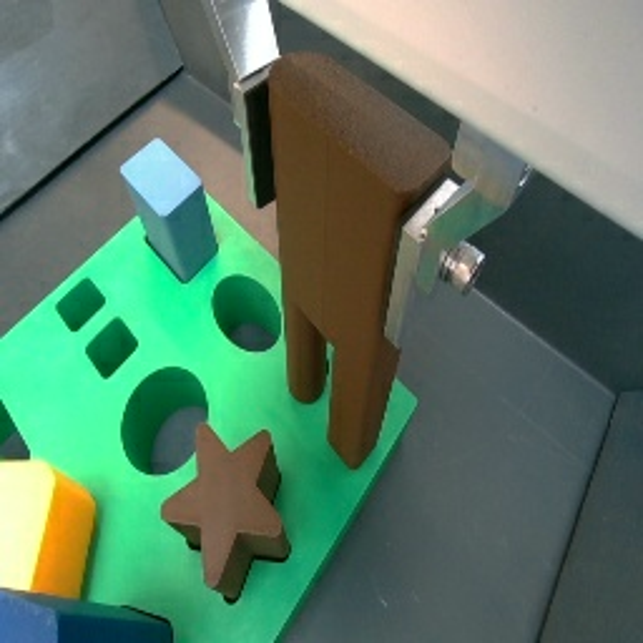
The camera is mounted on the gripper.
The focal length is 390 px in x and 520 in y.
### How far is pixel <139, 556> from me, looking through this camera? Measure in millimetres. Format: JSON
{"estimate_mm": 207}

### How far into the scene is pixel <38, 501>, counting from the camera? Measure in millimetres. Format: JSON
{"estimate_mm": 170}

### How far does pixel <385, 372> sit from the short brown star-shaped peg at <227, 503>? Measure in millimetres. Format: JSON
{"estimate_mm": 81}

